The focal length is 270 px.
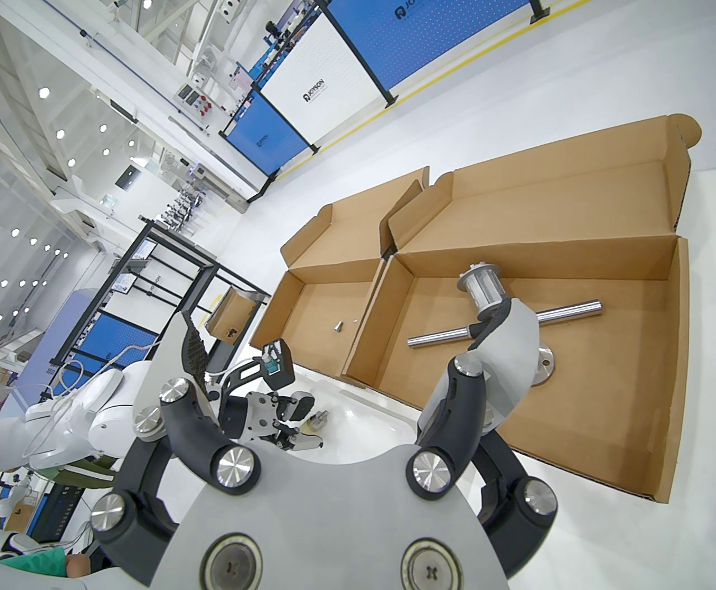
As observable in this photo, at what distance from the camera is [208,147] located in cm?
322.1

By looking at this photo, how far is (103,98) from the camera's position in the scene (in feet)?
9.697

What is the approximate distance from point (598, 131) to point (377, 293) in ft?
1.341

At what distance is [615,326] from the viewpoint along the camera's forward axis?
0.876 ft

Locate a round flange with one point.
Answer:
[542, 362]

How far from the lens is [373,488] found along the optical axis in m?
0.058

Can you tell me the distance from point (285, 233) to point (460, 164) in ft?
6.109

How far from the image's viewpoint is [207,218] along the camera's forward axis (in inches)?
172.84

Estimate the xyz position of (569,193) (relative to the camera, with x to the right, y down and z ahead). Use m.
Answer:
(0.295, -0.129, 0.359)

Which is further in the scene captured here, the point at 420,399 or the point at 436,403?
the point at 420,399

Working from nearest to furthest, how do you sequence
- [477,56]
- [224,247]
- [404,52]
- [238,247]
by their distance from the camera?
[477,56] < [404,52] < [238,247] < [224,247]

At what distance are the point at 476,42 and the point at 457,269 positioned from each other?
2.965 m

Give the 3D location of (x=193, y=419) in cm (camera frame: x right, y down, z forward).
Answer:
(-4.3, 3.5, 6.9)

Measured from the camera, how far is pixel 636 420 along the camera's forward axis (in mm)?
222

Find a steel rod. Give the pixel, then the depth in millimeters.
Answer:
(568, 312), 293 millimeters

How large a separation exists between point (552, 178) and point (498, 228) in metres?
0.158

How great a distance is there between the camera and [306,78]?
295.2cm

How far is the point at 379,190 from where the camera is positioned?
0.645m

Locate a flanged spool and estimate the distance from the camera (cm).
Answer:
(483, 286), 34.1 cm

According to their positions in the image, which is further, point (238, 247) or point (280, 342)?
point (238, 247)
